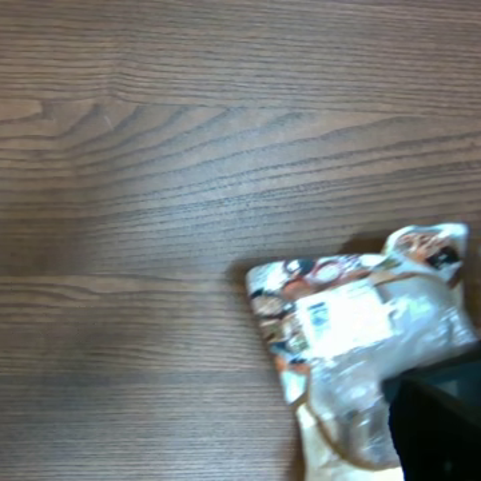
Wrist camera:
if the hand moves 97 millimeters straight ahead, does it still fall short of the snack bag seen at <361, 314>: yes
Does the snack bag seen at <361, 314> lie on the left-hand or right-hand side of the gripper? right
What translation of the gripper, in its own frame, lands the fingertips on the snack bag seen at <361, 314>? 110 millimeters right, then 86 millimeters down, then 151 millimeters forward
